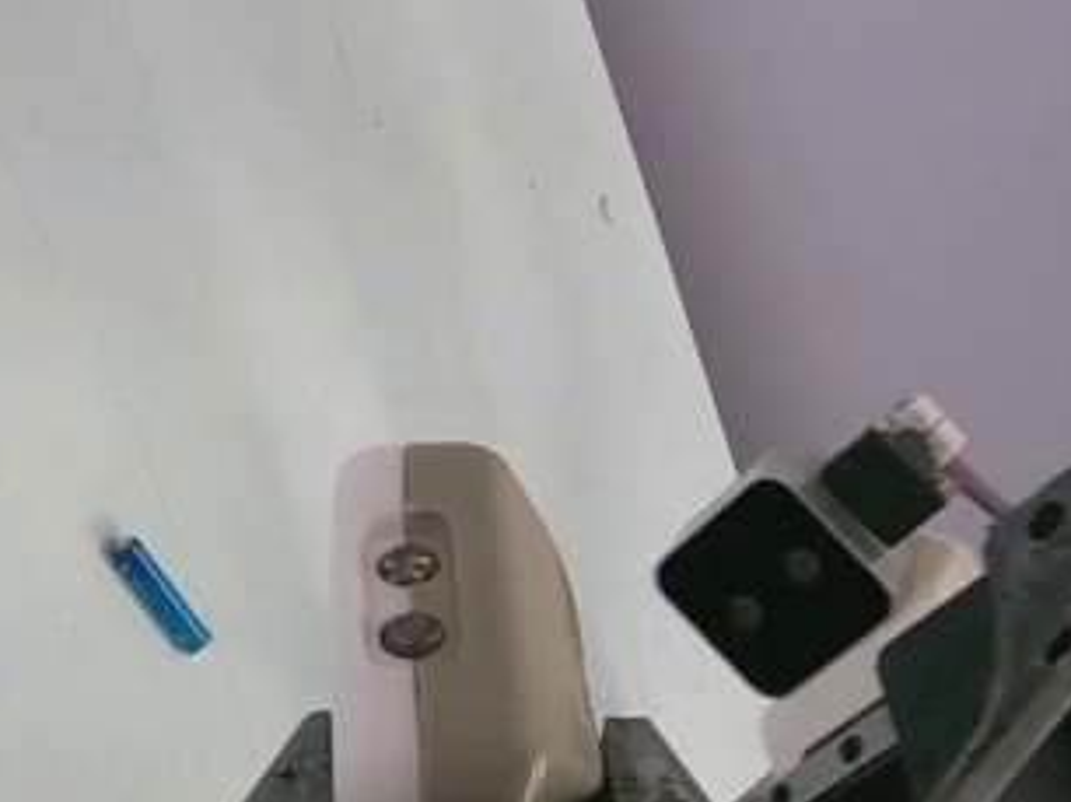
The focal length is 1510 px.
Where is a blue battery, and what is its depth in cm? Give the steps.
Position in the image: (183, 625)
Opposite edges: (117, 540), (200, 648)
Size in the image = sqrt((200 - 117)^2 + (648 - 540)^2) = 136 px
Physical size ≈ 4.4 cm
Distance from the camera = focal length * physical size / size in the image = 1510 * 4.4 / 136 = 48.9 cm
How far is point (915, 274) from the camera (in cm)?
84.4
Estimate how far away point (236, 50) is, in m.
0.596
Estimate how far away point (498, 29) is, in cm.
77.0
